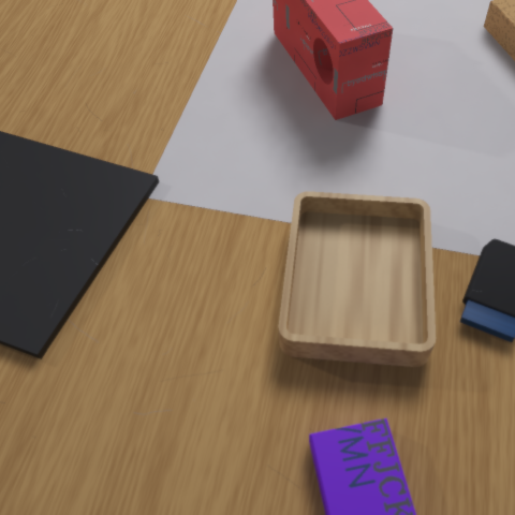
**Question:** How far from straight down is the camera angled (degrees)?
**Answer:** 35

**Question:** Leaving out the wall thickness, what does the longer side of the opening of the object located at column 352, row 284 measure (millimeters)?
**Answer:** 75

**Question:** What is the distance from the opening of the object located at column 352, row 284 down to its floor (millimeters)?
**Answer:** 12

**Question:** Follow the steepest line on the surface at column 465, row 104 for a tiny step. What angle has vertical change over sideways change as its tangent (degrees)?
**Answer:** 0

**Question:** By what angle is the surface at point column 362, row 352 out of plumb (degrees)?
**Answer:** 0

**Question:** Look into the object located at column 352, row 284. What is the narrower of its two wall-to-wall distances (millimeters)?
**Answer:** 58

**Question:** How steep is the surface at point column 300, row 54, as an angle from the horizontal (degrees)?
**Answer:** 90

